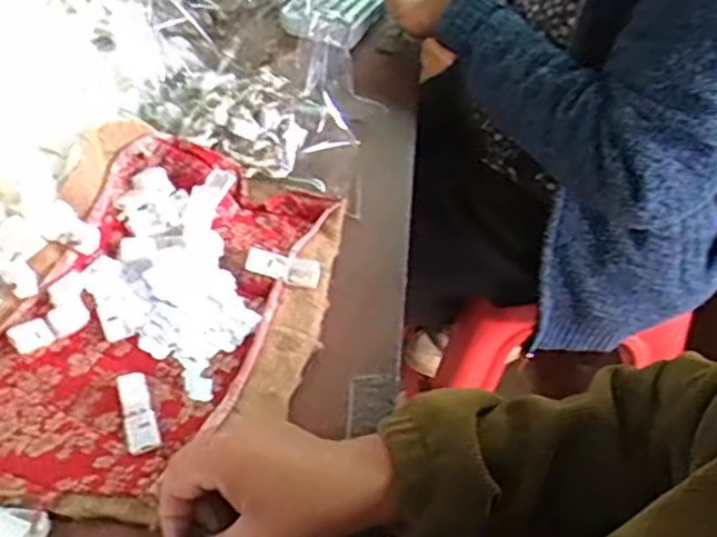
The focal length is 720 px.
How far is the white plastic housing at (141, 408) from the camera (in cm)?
47.2
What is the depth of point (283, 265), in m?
0.554
